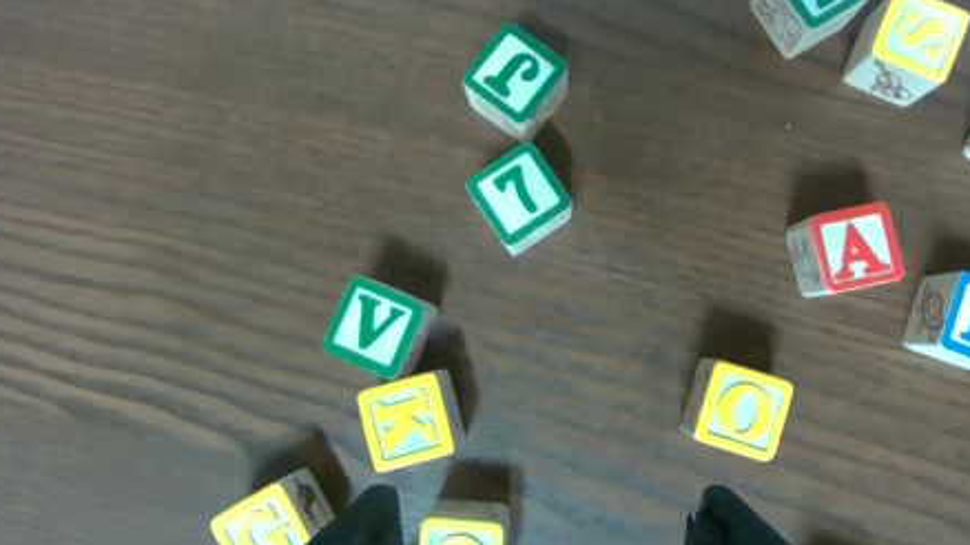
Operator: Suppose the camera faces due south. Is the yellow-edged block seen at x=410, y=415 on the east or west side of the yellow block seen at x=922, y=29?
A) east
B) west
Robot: A) east
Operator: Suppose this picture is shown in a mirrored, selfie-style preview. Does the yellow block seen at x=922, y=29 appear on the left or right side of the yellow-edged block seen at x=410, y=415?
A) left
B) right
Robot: A) left
